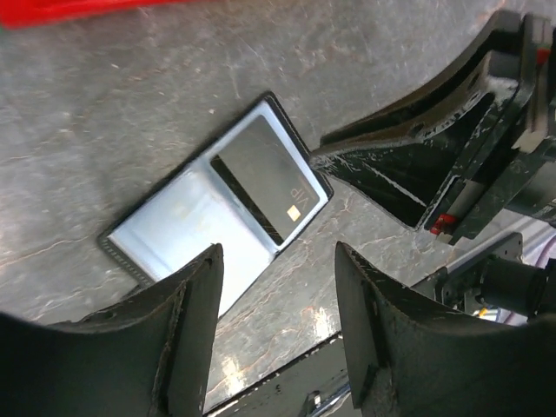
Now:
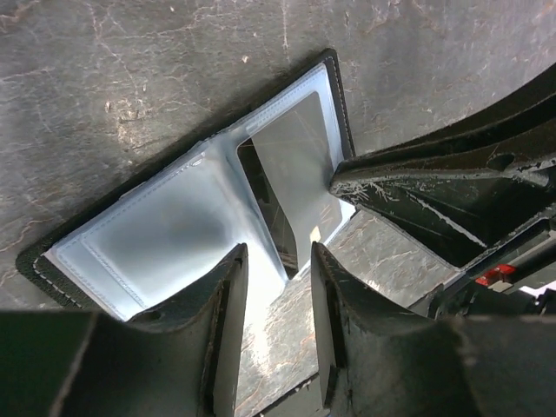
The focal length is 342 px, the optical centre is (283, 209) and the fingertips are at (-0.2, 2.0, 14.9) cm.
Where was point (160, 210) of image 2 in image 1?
[170, 207]
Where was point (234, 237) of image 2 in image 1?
[224, 222]
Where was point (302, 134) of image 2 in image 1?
[258, 143]
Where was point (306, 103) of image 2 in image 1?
[254, 123]
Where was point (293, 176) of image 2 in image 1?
[259, 173]
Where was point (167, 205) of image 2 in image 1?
[173, 203]
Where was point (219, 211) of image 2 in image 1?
[209, 204]
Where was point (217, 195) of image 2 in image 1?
[205, 194]
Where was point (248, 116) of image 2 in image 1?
[215, 142]
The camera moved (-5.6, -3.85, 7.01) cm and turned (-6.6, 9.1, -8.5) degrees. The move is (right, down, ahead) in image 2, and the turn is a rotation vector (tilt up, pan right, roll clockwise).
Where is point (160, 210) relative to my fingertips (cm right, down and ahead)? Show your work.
Match in image 1: (170, 207)
Lens distortion: small
With the camera's turn undone = (170, 207) rotated by (6.6, -9.1, 8.5) degrees = (109, 144)
Parallax in y = 144 − 210 = -66 px
Pixels from centre = 144 − 209 = -65 px
Depth = (focal length × move down − pixels from centre × move ahead) / parallax = (342 × (-3.85) − (-65) × 7.01) / (-66) = (-1316.7 − (-455.65)) / (-66) = -861.05 / (-66) = 13.0 cm
Right of the camera = (x − centre x) × depth / focal length = (160 − 283) × 13.0 / 342 = -4.7 cm
Down from the camera = (y − centre y) × depth / focal length = (210 − 209) × 13.0 / 342 = 0.0 cm
Offset = (right, down, depth) − fingertips = (-4.7, 0.0, 13.0) − (-0.2, 2.0, 14.9) = (-4.5, -2.0, -1.9) cm
Between the fingers? no
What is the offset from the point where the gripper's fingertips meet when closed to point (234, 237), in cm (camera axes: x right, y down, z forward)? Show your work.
Match in image 1: (224, 222)
Lens distortion: small
With the camera's turn undone = (224, 222) rotated by (6.6, -9.1, 8.5) degrees = (167, 169)
Parallax in y = 169 − 237 = -68 px
Pixels from centre = 169 − 209 = -40 px
Depth = (focal length × move down − pixels from centre × move ahead) / parallax = (342 × (-3.85) − (-40) × 7.01) / (-68) = (-1316.7 − (-280.4)) / (-68) = -1036.3 / (-68) = 15.2 cm
Right of the camera = (x − centre x) × depth / focal length = (234 − 283) × 15.2 / 342 = -2.2 cm
Down from the camera = (y − centre y) × depth / focal length = (237 − 209) × 15.2 / 342 = 1.2 cm
Offset = (right, down, depth) − fingertips = (-2.2, 1.2, 15.2) − (-0.2, 2.0, 14.9) = (-2.0, -0.8, 0.3) cm
Between the fingers? maybe
